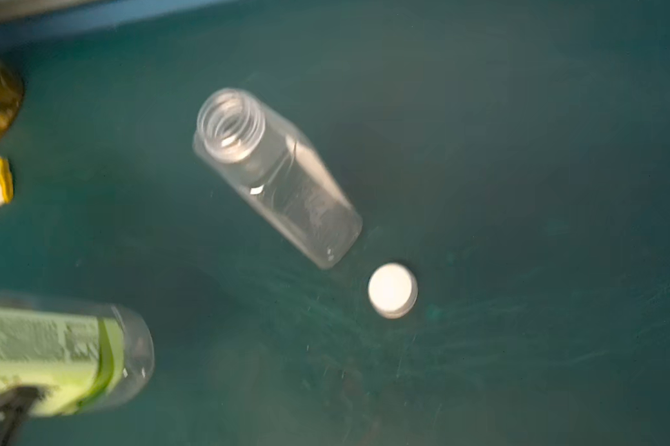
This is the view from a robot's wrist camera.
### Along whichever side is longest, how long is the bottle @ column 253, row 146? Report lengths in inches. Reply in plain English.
Best guess, 6.2 inches.

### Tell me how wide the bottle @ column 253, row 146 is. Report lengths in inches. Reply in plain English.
It measures about 2.1 inches.

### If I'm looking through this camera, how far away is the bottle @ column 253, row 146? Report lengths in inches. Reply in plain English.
It's 10.8 inches away.

